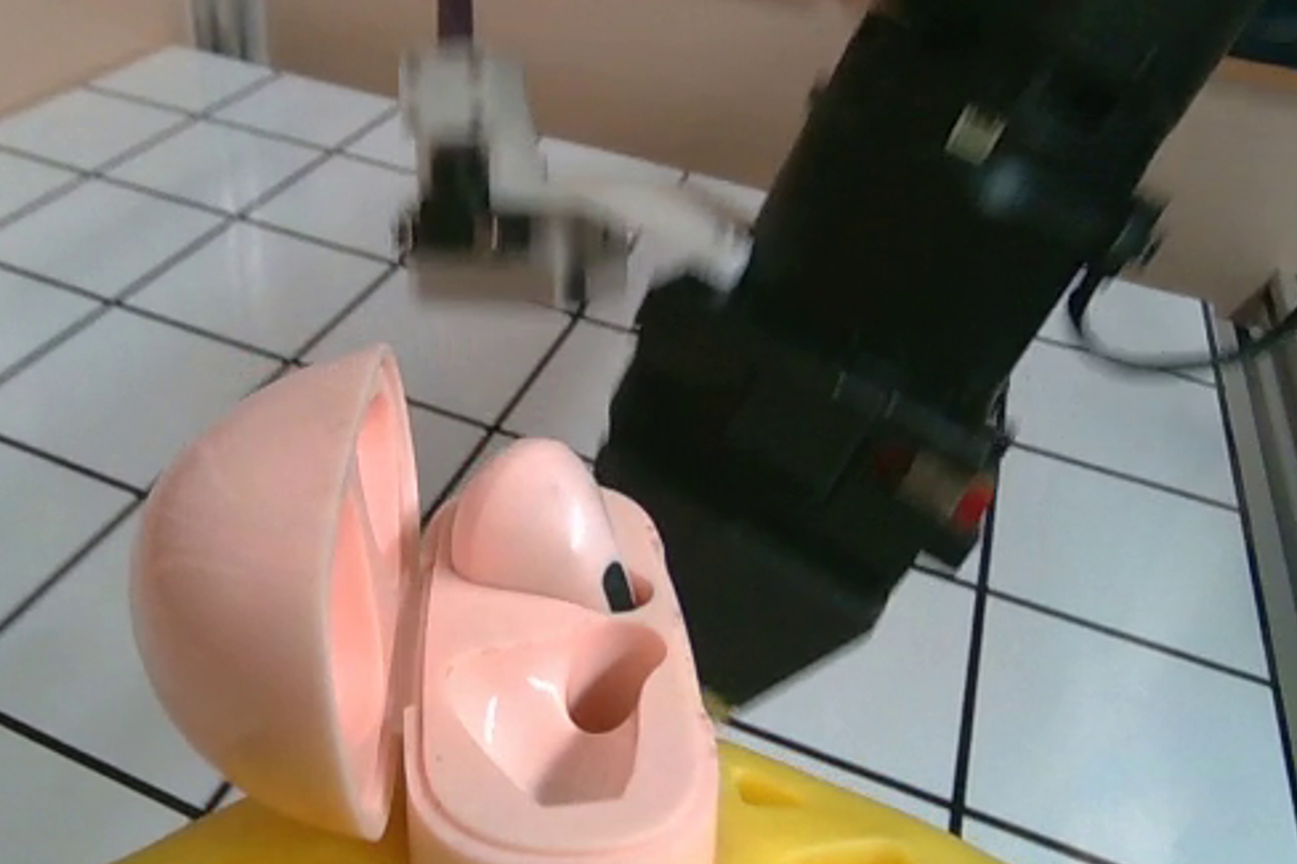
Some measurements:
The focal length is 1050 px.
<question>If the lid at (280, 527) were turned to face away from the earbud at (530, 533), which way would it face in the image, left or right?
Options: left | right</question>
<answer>left</answer>
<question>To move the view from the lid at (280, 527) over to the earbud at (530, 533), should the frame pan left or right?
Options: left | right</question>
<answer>right</answer>
